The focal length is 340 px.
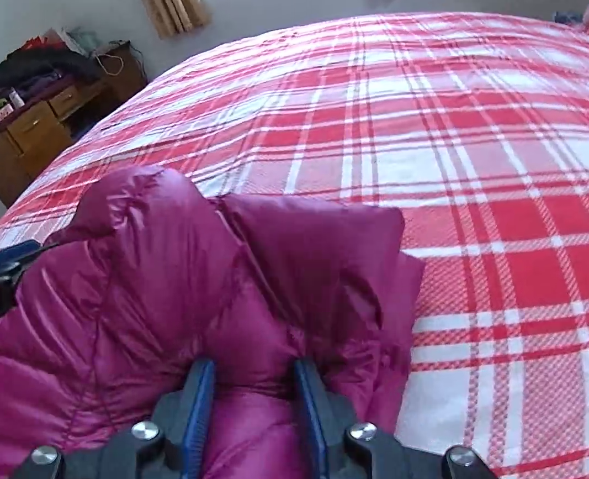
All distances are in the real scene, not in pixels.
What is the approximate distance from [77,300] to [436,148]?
0.777 ft

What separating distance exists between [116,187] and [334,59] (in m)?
0.46

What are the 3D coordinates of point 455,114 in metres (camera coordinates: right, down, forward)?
(0.142, -0.111, 0.260)

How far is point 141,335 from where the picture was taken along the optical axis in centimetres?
10.6

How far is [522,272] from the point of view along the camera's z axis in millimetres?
136

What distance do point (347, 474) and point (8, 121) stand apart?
177.7 centimetres

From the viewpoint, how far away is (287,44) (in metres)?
0.70

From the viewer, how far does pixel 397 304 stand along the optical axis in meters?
0.12

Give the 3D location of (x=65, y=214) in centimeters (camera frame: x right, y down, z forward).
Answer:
(-26.5, -3.8, 33.3)

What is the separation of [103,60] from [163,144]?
6.019 feet

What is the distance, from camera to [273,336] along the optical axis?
0.388 ft

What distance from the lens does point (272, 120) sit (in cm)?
33.3

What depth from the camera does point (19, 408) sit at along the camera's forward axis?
0.271 ft

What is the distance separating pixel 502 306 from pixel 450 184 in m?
0.09

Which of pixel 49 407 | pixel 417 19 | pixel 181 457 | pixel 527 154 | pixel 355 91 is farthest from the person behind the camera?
pixel 417 19

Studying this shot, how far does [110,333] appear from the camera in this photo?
0.10m

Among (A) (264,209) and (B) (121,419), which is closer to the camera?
(B) (121,419)

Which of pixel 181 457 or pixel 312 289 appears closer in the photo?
pixel 181 457

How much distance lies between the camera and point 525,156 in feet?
0.65

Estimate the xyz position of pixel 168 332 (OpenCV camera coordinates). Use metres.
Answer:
(-0.044, 0.032, 0.110)

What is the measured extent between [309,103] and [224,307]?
11.36 inches

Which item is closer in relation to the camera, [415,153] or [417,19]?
[415,153]

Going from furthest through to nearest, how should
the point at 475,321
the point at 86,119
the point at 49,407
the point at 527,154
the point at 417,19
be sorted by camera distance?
the point at 86,119
the point at 417,19
the point at 527,154
the point at 475,321
the point at 49,407
